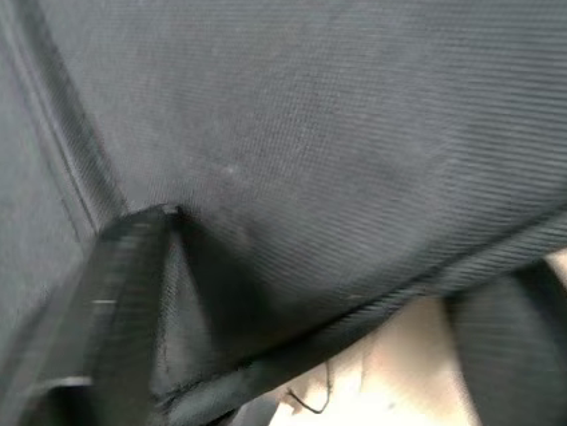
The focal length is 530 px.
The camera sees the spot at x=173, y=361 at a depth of 106 millimetres.
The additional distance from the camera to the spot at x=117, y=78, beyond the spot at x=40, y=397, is 50 millimetres.
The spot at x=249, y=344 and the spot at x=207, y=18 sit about 60 millimetres from each other.
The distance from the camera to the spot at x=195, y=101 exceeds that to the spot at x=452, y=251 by 25 millimetres.
